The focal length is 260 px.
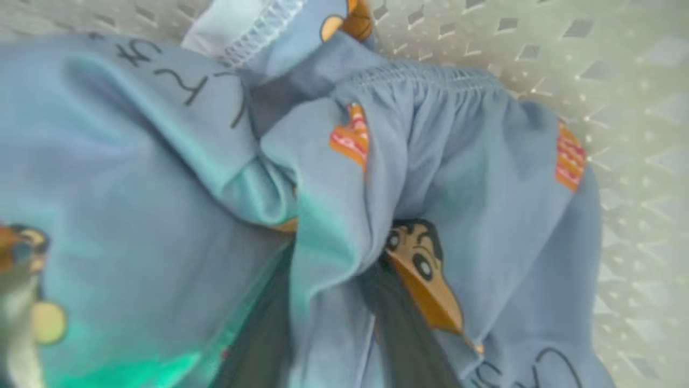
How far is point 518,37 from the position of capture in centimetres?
12.9

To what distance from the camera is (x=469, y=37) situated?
12.8 cm

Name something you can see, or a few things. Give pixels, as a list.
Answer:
- clothes (135, 216)

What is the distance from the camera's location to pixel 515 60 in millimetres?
133

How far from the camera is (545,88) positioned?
5.34 inches
